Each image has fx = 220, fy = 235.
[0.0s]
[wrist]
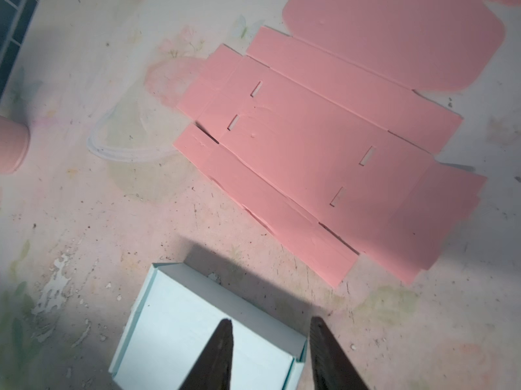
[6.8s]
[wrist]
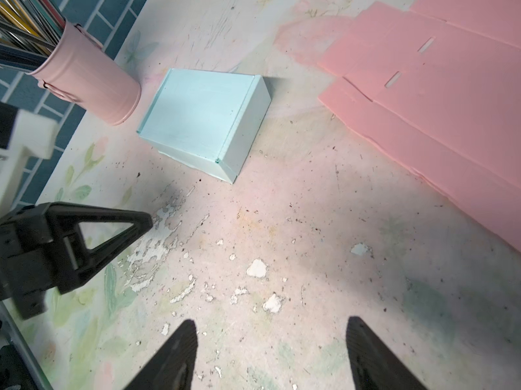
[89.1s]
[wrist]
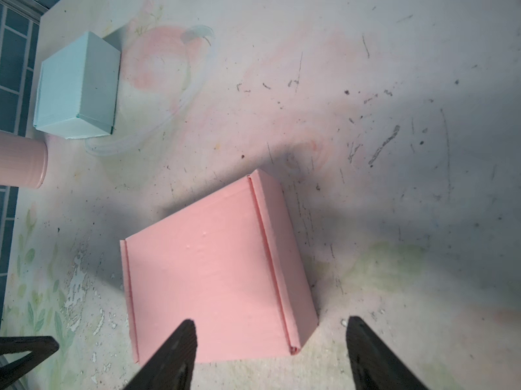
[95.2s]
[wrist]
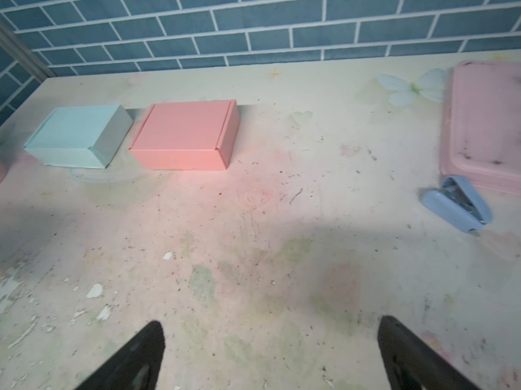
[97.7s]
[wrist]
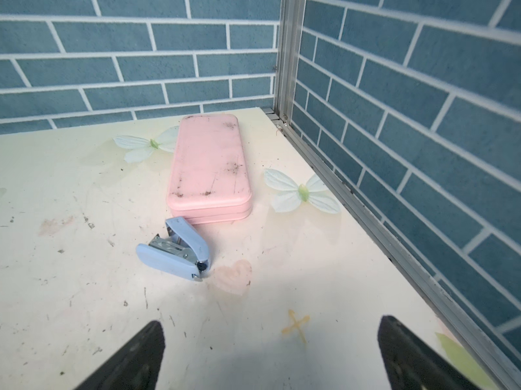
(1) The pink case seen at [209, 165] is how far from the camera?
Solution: 0.269 m
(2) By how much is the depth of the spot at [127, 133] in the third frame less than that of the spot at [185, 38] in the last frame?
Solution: 0.086 m
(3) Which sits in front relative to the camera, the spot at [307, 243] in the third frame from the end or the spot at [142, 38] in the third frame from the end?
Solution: the spot at [307, 243] in the third frame from the end
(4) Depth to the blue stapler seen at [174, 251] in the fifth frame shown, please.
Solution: 0.190 m
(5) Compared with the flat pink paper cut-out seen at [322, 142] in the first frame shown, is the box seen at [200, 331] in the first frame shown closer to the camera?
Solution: yes
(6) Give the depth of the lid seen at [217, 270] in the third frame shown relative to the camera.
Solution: 0.152 m
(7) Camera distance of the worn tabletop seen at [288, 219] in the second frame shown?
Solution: 0.228 m
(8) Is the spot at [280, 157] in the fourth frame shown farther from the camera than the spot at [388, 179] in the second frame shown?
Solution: yes
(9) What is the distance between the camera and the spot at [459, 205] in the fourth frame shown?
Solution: 0.229 m
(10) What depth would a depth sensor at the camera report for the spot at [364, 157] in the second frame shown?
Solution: 0.216 m
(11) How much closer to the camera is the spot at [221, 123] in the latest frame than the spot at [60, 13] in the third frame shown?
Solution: 0.123 m
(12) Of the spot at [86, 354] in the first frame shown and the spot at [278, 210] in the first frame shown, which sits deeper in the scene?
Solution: the spot at [86, 354] in the first frame shown
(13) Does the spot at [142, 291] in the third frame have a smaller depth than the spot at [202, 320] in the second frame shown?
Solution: yes
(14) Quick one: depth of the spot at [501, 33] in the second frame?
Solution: 0.201 m
